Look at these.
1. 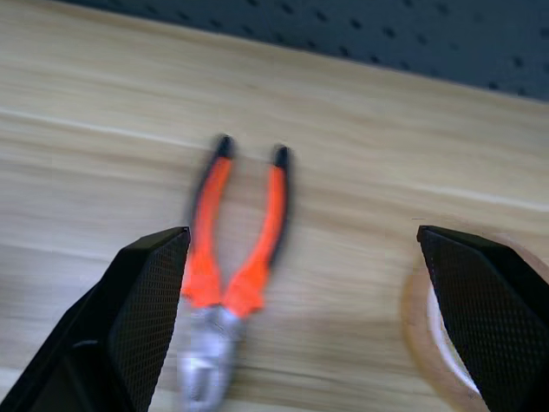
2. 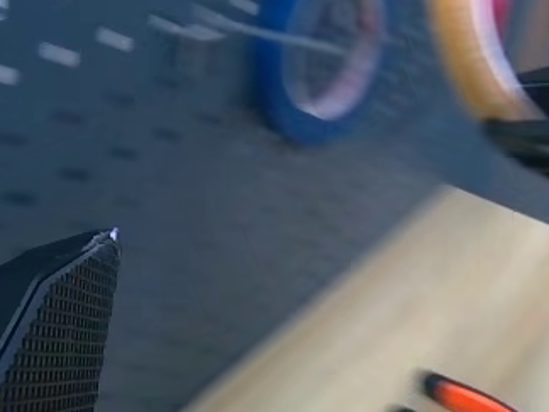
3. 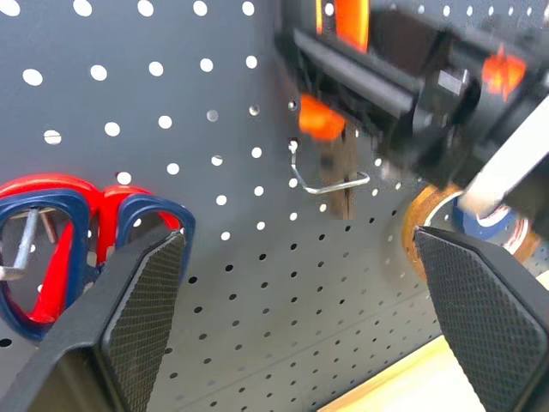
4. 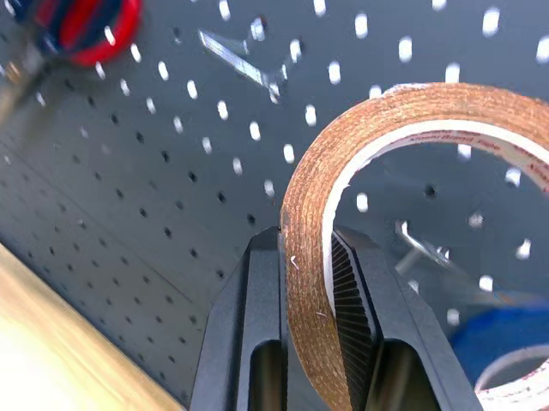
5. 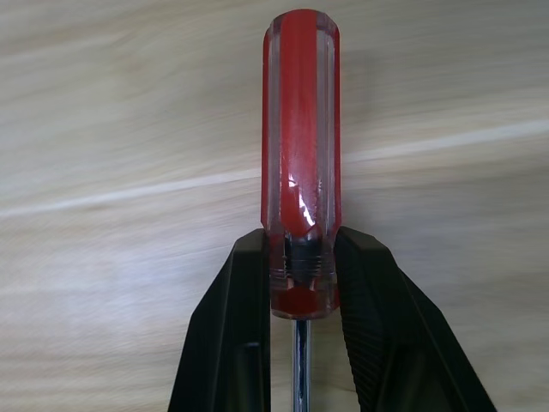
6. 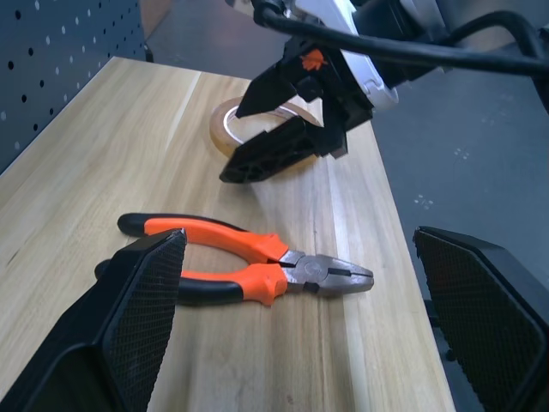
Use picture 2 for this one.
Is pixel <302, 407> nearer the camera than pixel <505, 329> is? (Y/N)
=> Y
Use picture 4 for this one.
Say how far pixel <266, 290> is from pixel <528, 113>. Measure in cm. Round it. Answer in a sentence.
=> The vector from pixel <266, 290> to pixel <528, 113> has a length of 9 cm.
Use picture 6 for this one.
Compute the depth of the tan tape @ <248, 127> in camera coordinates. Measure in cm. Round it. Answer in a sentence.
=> From the lens, the tan tape @ <248, 127> is about 31 cm away.
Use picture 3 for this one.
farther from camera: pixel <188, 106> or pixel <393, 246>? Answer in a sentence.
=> Of pixel <188, 106> and pixel <393, 246>, the camera is farther from pixel <393, 246>.
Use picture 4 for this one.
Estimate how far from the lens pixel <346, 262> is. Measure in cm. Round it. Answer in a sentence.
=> The estimated depth of pixel <346, 262> from the camera is 8 cm.
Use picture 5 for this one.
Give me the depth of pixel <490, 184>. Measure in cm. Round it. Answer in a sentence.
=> The depth of pixel <490, 184> is 11 cm.
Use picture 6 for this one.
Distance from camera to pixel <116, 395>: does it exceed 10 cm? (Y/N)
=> N
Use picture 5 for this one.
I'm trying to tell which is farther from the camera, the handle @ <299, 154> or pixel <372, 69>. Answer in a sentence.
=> Looking at the handle @ <299, 154> and pixel <372, 69>, the one further back is pixel <372, 69>.
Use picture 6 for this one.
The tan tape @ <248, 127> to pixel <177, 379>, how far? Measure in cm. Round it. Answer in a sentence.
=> The distance separating the tan tape @ <248, 127> and pixel <177, 379> is roughly 22 cm.
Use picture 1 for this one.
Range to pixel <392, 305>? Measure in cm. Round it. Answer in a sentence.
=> The range from the camera to pixel <392, 305> is 20 cm.
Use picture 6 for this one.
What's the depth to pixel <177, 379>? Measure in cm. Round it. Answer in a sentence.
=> Pixel <177, 379> sits 17 cm from the camera.
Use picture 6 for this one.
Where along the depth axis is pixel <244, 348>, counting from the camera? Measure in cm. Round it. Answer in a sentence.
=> Seen from the camera, pixel <244, 348> lies at a depth of 18 cm.
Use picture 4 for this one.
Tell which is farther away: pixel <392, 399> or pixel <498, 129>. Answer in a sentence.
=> As for pixel <392, 399> and pixel <498, 129>, the farther away is pixel <498, 129>.
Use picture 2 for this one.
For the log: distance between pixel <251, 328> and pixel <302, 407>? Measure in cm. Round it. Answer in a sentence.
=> The 3D distance between pixel <251, 328> and pixel <302, 407> comes to 6 cm.
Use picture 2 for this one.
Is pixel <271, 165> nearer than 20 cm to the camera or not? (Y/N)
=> N
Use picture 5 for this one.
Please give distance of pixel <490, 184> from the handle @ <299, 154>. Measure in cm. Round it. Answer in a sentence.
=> Taking depth into account, pixel <490, 184> and the handle @ <299, 154> are 6 cm apart.
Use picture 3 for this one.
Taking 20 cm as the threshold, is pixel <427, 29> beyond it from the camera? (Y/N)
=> N
